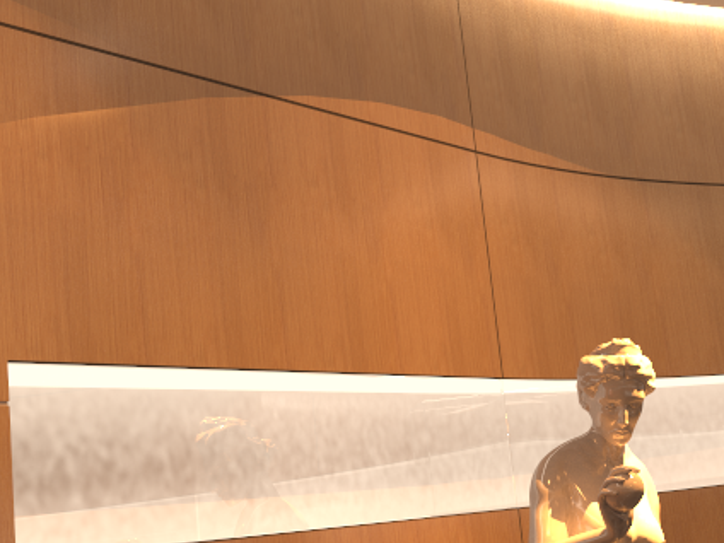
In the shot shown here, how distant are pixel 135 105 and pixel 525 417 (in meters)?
1.81

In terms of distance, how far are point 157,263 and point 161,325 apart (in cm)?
15

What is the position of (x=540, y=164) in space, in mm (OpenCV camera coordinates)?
(620, -370, 5239)

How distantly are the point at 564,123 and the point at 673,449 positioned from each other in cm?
124

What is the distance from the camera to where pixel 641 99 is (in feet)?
18.7

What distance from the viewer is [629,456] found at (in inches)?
160

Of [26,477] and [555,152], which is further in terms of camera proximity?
[555,152]

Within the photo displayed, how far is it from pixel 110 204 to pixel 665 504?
2591 millimetres

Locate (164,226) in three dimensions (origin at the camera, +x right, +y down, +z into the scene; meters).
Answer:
(-0.47, -0.11, 3.71)

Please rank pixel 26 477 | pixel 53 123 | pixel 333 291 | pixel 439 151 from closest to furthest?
pixel 26 477, pixel 53 123, pixel 333 291, pixel 439 151

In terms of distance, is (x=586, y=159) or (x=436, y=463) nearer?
(x=436, y=463)

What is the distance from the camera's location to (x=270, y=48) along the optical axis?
4.17 m

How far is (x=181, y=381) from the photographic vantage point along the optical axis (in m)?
3.67

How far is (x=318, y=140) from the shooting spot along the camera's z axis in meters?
4.27

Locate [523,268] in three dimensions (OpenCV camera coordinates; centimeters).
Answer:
(54, -1, 504)

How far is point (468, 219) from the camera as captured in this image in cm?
483

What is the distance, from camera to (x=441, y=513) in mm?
4417

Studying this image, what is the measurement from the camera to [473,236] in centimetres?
484

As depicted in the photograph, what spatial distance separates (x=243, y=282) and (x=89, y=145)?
0.57 metres

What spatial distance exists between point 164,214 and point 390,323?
91 cm

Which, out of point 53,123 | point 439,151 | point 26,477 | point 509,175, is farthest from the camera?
point 509,175

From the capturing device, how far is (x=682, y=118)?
5.81 meters

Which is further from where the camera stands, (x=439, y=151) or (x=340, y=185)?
(x=439, y=151)
